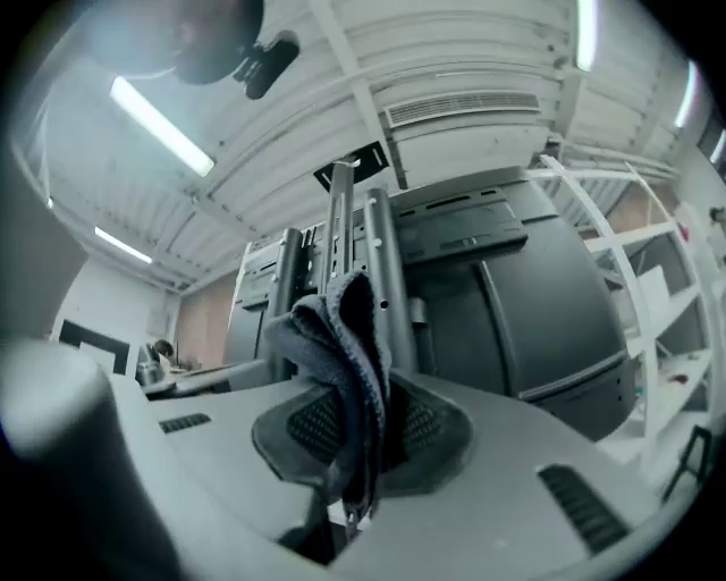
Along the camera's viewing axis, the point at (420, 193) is 46.9 cm out.
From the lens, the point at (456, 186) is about 41.7 cm away.
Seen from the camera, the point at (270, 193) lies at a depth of 169.6 cm.
